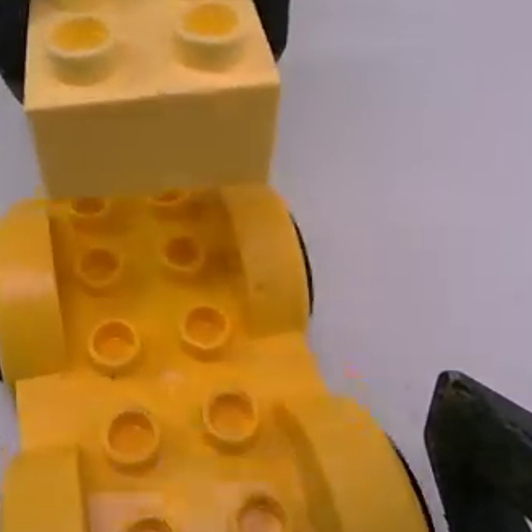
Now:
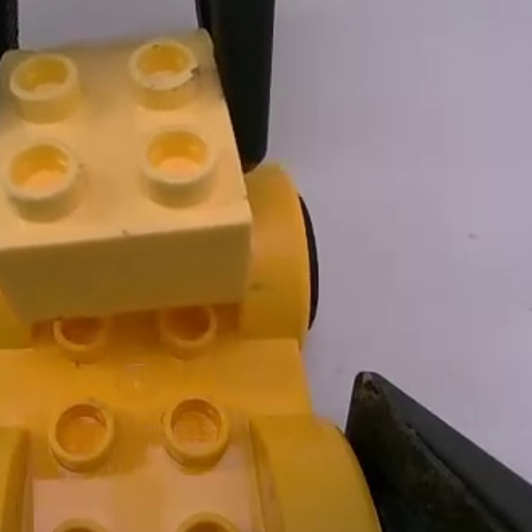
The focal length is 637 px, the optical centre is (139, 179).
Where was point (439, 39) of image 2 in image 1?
[512, 112]
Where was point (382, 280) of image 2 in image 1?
[461, 345]
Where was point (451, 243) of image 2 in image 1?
[529, 313]
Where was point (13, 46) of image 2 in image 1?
moved
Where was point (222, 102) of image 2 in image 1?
moved
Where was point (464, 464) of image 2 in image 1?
on the gripper
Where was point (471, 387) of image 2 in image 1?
out of view
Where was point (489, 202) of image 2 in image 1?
out of view
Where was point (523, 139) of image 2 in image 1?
out of view
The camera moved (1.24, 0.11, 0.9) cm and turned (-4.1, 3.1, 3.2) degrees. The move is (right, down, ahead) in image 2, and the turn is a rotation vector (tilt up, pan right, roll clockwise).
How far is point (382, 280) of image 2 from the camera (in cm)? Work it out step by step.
Same point in image 1: (461, 345)
Lens distortion: small
With the camera's turn undone = (461, 345) rotated by (4.1, -3.1, -3.2) degrees = (422, 277)
Shift in x = 422 - 382 = 40 px
Pixels from centre = 422 - 139 = 283 px
Depth = (focal length · move right - pixels from centre · move ahead) / shift = (637 · 1.24 - 283 · 0.9) / 40 = (789.88 - 254.7) / 40 = 535.18 / 40 = 13.4 cm
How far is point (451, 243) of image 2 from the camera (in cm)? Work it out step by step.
Same point in image 1: (529, 313)
Lens distortion: too large to triangulate
Depth ≈ 13.5 cm
